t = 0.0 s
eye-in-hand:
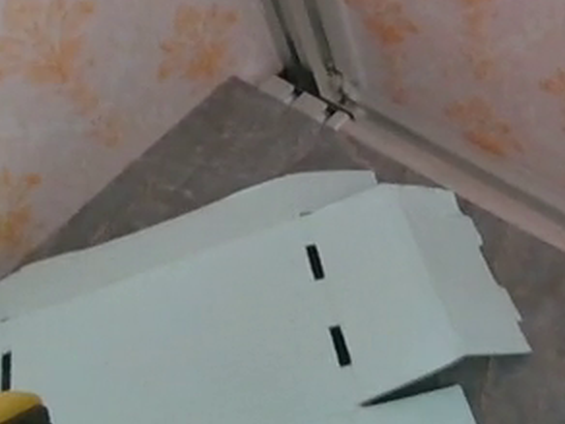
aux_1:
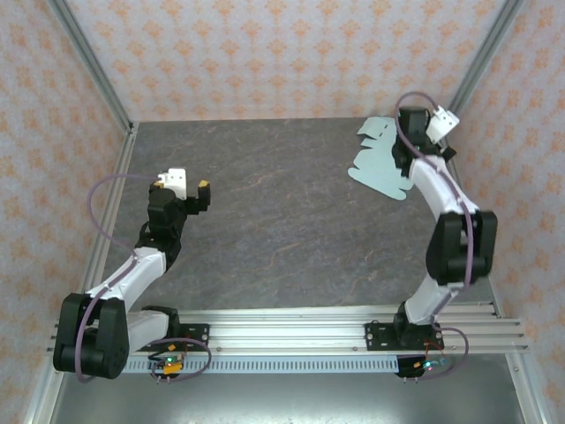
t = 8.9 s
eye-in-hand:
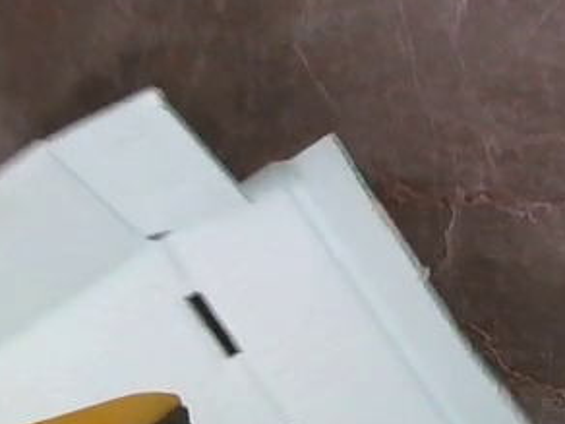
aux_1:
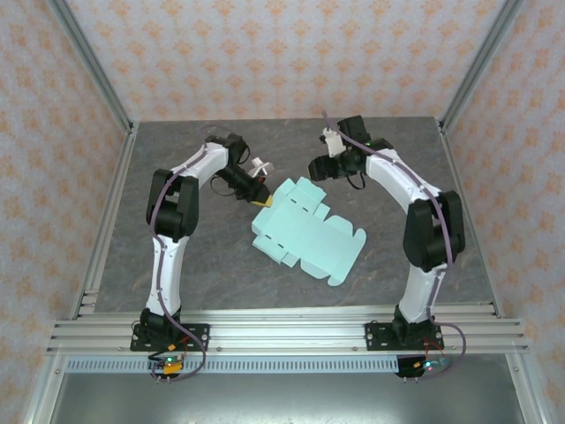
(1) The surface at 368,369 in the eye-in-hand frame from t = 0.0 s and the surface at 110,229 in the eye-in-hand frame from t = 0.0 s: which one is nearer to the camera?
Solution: the surface at 368,369 in the eye-in-hand frame from t = 0.0 s
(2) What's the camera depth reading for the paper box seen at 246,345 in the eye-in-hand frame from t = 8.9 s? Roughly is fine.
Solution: around 211 millimetres
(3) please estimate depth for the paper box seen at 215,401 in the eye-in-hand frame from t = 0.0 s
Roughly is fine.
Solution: around 337 millimetres
